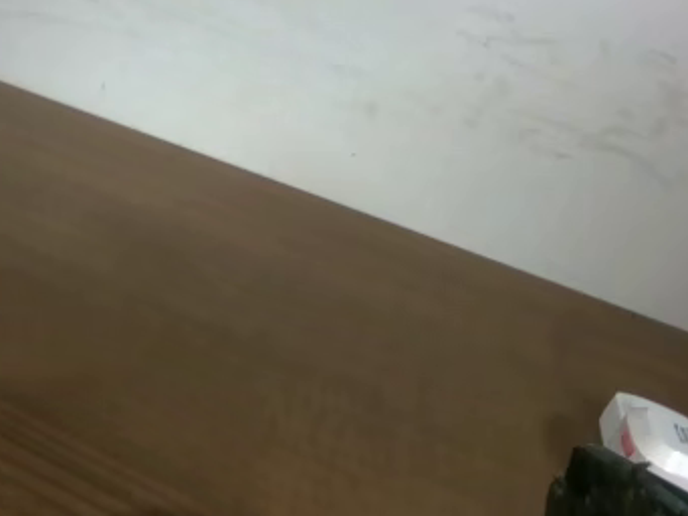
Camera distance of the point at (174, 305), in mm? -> 424 mm
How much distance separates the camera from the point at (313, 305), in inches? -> 18.8 in
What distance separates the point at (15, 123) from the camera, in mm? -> 586 mm
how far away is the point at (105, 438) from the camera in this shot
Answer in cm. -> 31.2 cm
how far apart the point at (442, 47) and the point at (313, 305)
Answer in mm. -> 262 mm
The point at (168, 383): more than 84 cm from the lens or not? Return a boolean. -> false
